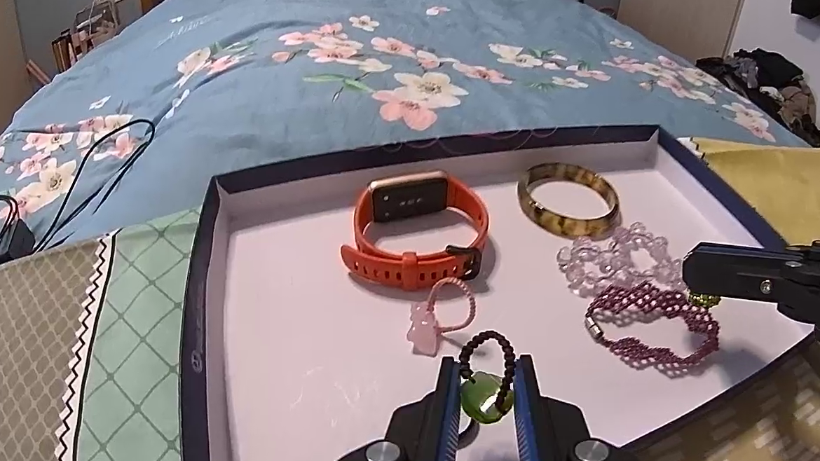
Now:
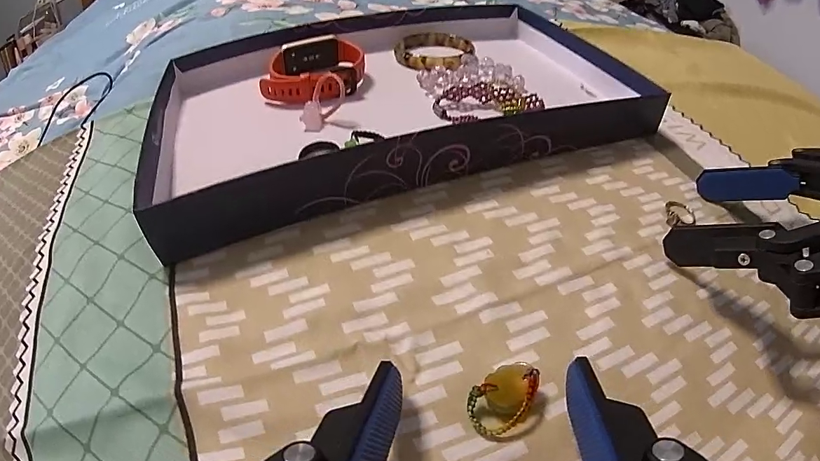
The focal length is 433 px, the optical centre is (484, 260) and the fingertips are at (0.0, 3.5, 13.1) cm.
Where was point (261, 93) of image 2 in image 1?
[345, 263]
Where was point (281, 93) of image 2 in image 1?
[374, 273]
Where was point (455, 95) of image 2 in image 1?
[614, 303]
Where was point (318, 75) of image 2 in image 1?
[427, 252]
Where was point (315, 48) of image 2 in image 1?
[416, 190]
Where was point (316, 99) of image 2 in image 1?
[429, 303]
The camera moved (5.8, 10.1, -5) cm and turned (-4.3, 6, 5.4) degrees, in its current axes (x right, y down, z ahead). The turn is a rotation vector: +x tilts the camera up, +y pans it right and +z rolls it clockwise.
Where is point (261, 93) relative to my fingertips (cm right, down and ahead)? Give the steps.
In image 1: (345, 263)
Lens distortion: too large to triangulate
Depth ≈ 23.4 cm
Right of the camera ≈ -14.1 cm
Down from the camera ≈ -10.6 cm
Offset = (right, down, depth) − fingertips = (-14.1, -10.6, 23.4) − (0.0, 3.5, 13.1) = (-14.1, -14.1, 10.3) cm
Would the fingertips close on that exact spot? no
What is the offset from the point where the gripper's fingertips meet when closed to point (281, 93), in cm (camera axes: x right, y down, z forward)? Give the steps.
In image 1: (374, 273)
Lens distortion: too large to triangulate
Depth ≈ 23.1 cm
Right of the camera ≈ -12.5 cm
Down from the camera ≈ -10.3 cm
Offset = (right, down, depth) − fingertips = (-12.5, -10.3, 23.1) − (0.0, 3.5, 13.1) = (-12.5, -13.8, 10.0) cm
Would the fingertips close on that exact spot? no
